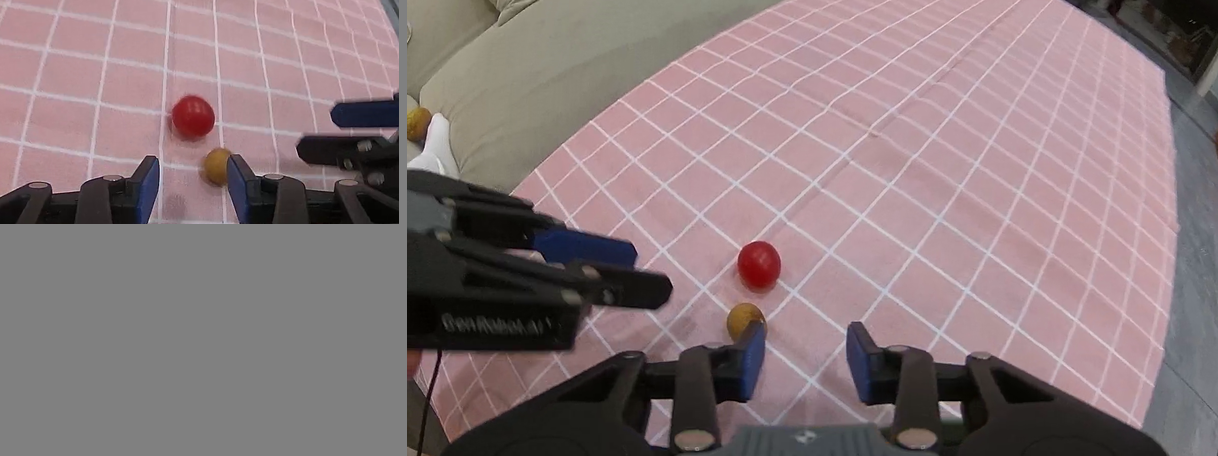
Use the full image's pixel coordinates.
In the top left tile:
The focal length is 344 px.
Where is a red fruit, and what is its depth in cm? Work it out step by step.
Position in the image: (193, 117)
Opposite edges: (175, 103), (208, 134)
Apparent size = √((208 - 175)² + (134 - 103)²) = 45 px
Real size ≈ 3.1 cm
Distance = focal length · real size / apparent size = 344 · 3.1 / 45 = 23.7 cm
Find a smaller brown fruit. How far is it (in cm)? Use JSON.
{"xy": [217, 166], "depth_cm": 21.6}
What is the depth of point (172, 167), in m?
0.226
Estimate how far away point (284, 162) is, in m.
0.257
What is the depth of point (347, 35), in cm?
38.1
